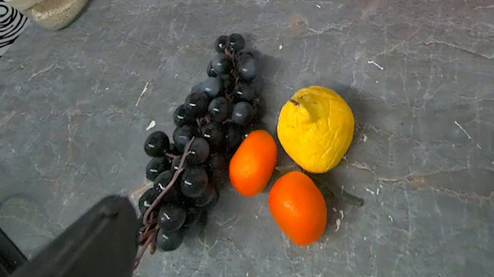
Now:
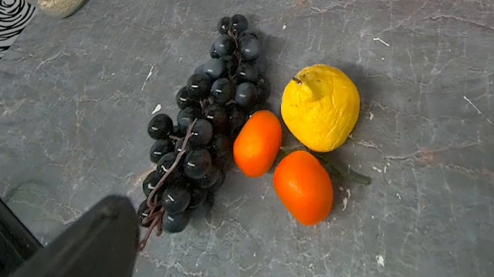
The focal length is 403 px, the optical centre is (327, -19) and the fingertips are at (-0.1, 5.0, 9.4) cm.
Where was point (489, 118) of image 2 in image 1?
[479, 143]
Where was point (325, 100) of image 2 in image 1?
[321, 122]
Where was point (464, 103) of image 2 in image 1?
[455, 128]
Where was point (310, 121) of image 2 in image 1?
[306, 142]
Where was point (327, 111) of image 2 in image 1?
[323, 133]
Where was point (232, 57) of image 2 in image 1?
[229, 76]
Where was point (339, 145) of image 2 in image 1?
[333, 166]
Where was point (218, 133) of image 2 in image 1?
[214, 151]
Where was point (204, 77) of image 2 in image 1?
[202, 96]
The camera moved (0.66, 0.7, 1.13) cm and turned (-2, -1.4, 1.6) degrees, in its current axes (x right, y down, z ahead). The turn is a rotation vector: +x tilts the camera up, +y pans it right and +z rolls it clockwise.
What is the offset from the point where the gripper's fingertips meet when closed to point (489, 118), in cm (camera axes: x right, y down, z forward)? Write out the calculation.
Same point in image 1: (479, 143)
Lens distortion: small
Without the rotation = (479, 143) rotated by (2, 1.4, -1.6) degrees = (493, 124)
Disparity in y = 124 - 118 = 6 px, too small to triangulate
Estimated depth ≈ 26.2 cm
Right of the camera ≈ 10.6 cm
Down from the camera ≈ 8.4 cm
Offset = (right, down, depth) - fingertips = (10.6, 8.4, 26.2) - (-0.1, 5.0, 9.4) = (10.7, 3.4, 16.8) cm
If I closed now, would that point be between the fingertips? no
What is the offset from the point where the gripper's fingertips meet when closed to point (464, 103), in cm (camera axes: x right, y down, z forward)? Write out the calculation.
Same point in image 1: (455, 128)
Lens distortion: small
Without the rotation = (455, 128) rotated by (2, 1.4, -1.6) degrees = (468, 110)
Disparity in y = 110 - 103 = 7 px, too small to triangulate
Estimated depth ≈ 27.4 cm
Right of the camera ≈ 9.4 cm
Down from the camera ≈ 7.8 cm
Offset = (right, down, depth) - fingertips = (9.4, 7.8, 27.4) - (-0.1, 5.0, 9.4) = (9.5, 2.8, 18.0) cm
If I closed now, would that point be between the fingertips? no
